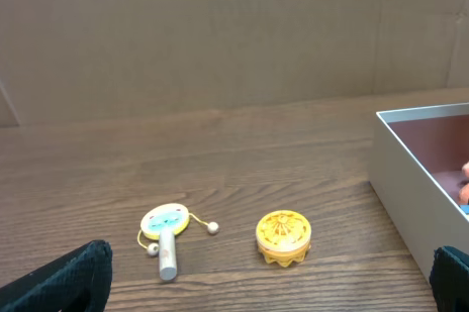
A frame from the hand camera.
[request] Does nudging the round yellow toy at x=283, y=236 on its right side, as the camera sees it, move it farther or closer, relative to the wooden handle at x=168, y=257?
(A) farther
(B) closer
[reply] B
[request] Which direction, as seen by the camera, would carry the round yellow toy at x=283, y=236 toward the wooden handle at x=168, y=257 rather than away from it: right or left?
(A) right
(B) left
[reply] B
